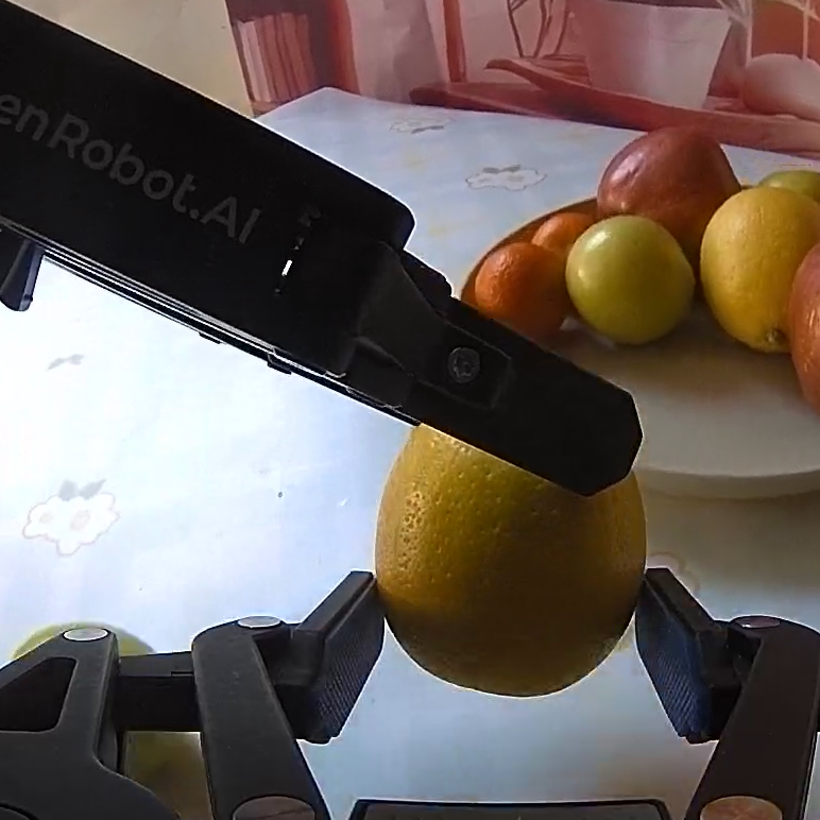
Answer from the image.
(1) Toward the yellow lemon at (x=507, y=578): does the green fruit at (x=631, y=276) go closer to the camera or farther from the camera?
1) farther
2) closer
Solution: 2) closer
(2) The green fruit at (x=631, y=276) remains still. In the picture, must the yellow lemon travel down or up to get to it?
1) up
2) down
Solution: 1) up
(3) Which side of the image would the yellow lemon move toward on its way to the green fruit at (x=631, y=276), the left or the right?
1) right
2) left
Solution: 1) right
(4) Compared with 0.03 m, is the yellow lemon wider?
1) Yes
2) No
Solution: 1) Yes
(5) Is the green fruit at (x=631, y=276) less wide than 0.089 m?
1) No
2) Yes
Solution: 2) Yes
